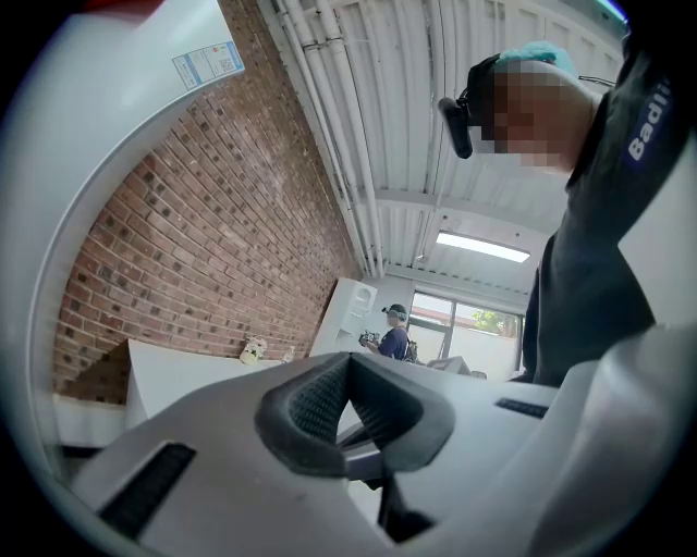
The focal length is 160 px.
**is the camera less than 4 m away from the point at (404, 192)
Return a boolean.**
True

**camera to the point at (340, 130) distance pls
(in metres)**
1.08

